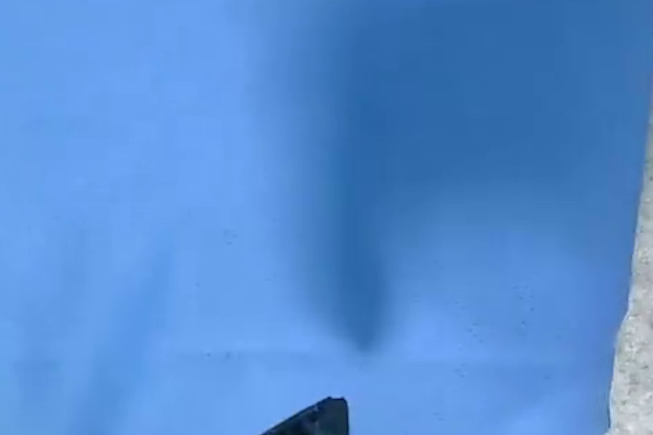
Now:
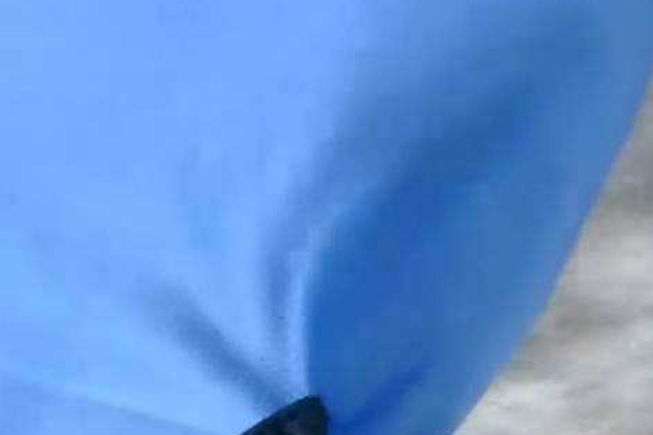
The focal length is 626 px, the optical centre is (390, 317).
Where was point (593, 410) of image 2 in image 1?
out of view
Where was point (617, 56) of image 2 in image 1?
out of view
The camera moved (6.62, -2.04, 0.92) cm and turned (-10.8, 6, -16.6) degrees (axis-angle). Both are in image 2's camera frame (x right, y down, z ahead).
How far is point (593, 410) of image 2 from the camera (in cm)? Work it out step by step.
Match in image 1: out of view, so can't triangulate
Depth ≈ 16.8 cm
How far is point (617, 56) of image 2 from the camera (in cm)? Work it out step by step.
Match in image 1: out of view, so can't triangulate
Depth ≈ 10.4 cm
